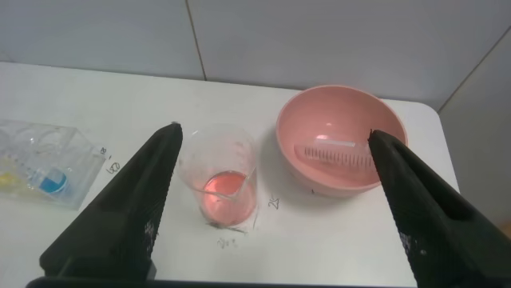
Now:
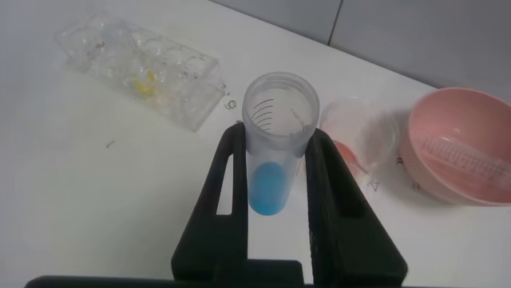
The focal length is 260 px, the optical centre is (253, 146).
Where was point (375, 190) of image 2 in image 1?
[277, 207]
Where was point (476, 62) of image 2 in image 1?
[328, 61]
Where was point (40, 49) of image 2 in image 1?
out of view
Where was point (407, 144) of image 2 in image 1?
[280, 155]
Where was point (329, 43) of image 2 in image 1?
[205, 78]
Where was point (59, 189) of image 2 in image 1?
out of view
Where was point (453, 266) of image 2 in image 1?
[365, 259]
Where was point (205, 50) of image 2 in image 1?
[80, 118]
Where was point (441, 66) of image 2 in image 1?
[303, 71]
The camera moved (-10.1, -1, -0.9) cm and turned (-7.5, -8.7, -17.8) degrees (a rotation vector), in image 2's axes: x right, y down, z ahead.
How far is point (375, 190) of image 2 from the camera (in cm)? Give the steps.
Same point in image 1: (277, 207)
Lens distortion: small
With the camera's turn undone = (277, 207) rotated by (7.5, 8.7, 17.8) degrees = (301, 184)
Shift in x = 301 - 375 = -74 px
Pixels from centre = 301 - 253 = 48 px
Depth = (focal length × move right - pixels from centre × move ahead) / shift = (260 × (-10.1) - 48 × (-0.9)) / (-74) = (-2626 - (-43.2)) / (-74) = -2582.8 / (-74) = 34.9 cm
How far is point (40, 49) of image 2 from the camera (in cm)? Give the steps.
Same point in image 1: out of view, so can't triangulate
Estimated depth ≈ 47.8 cm
